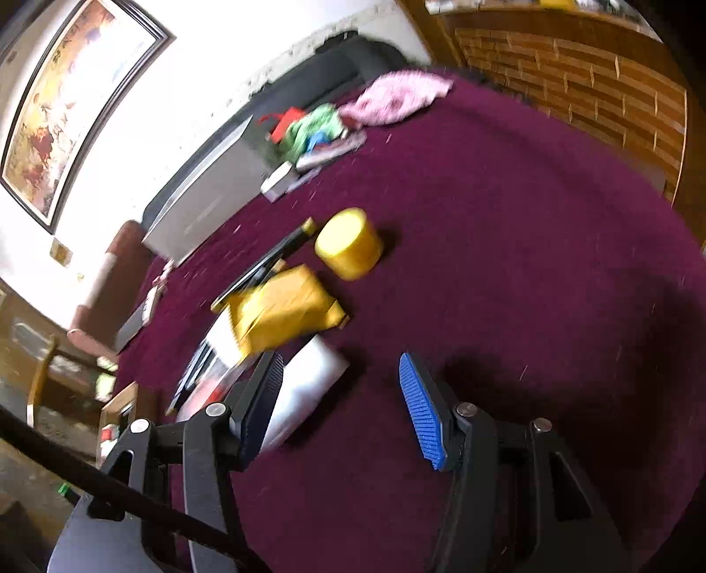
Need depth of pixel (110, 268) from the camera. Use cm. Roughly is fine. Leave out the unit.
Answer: 117
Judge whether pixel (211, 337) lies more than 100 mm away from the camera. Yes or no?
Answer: yes
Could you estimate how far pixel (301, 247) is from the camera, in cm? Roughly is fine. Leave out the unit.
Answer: 27
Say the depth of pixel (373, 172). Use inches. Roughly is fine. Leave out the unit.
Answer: 11
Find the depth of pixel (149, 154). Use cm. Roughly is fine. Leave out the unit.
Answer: 123
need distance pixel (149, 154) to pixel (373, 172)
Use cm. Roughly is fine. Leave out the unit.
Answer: 170
